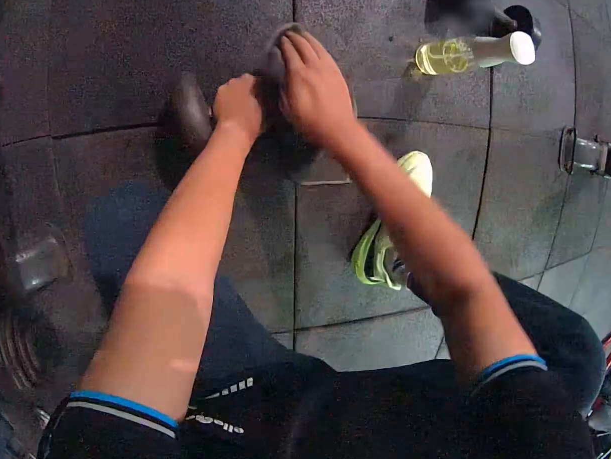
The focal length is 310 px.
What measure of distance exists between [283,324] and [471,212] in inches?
21.87

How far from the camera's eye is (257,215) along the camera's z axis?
0.613 metres

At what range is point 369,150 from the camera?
0.350m

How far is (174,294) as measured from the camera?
0.739 feet

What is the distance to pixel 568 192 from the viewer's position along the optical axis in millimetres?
812

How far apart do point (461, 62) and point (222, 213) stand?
0.535m

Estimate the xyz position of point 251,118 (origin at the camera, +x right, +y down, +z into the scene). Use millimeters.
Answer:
(-76, -159, 421)

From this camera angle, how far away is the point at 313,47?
1.179 feet

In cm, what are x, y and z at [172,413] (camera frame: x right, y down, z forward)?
(-9.3, 13.5, 18.1)

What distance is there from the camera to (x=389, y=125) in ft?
1.968

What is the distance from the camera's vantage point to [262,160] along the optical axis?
1.921ft

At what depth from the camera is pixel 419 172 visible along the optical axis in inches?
23.15

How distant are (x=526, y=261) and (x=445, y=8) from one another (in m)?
0.842

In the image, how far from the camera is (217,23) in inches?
17.30

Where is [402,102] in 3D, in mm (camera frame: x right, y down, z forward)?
(205, -259, 582)

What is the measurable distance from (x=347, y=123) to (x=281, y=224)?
1.040ft

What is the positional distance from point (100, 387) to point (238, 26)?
558 mm
